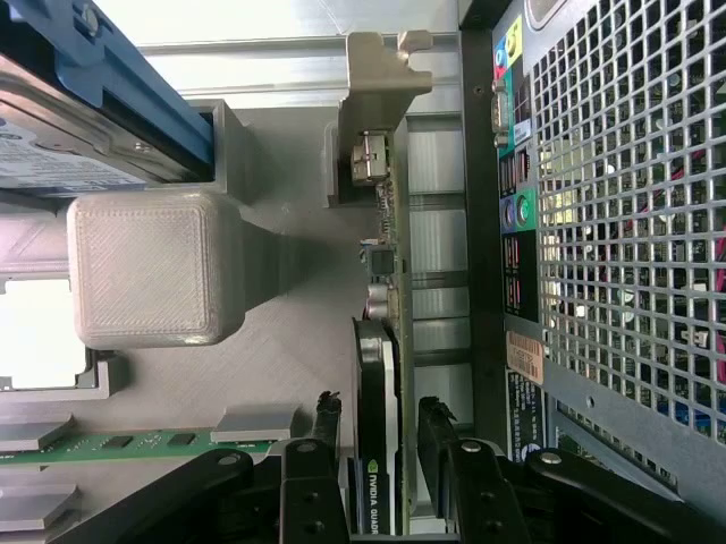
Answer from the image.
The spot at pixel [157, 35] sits 21.8 cm from the camera.
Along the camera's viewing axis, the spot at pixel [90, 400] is 21.8 cm out.
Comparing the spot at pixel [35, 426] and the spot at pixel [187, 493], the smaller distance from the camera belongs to the spot at pixel [187, 493].
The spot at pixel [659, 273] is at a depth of 10.8 cm.
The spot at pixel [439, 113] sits 22.3 cm from the camera.
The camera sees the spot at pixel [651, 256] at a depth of 10.9 cm.
